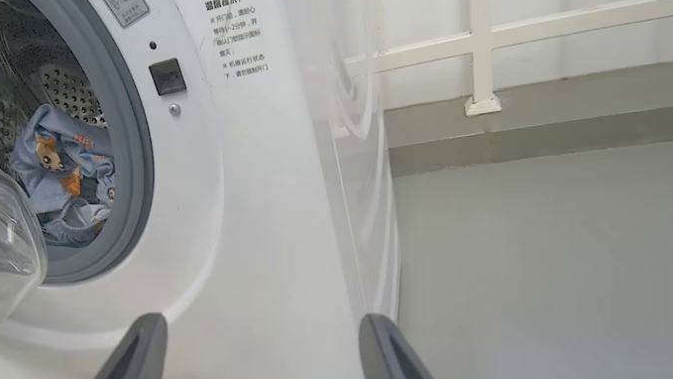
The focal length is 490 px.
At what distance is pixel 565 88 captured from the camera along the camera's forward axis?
42.78 inches

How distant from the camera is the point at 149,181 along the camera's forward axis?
35.4cm

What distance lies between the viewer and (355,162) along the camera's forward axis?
418 millimetres

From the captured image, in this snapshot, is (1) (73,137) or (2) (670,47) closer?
(1) (73,137)

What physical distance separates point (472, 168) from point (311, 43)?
30.31 inches

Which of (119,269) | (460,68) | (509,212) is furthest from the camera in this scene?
(460,68)

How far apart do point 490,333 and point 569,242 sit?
0.225 m

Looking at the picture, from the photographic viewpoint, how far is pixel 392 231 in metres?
0.656

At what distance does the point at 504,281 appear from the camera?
71.7 centimetres

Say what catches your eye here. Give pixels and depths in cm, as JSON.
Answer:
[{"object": "matt grey rubber gasket", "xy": [132, 151], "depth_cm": 33.6}, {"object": "clothes", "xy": [59, 182], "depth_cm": 44.4}]

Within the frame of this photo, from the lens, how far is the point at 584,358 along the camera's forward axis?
57.8 cm

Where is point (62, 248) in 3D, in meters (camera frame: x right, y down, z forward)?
(-0.258, 0.054, 0.420)

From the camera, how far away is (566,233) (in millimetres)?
792

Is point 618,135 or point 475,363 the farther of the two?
point 618,135

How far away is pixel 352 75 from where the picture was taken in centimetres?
44.9

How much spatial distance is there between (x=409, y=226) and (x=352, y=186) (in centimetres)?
50.1

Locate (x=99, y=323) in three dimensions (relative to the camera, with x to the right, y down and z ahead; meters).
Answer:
(-0.230, 0.131, 0.433)

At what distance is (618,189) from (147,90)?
0.807m
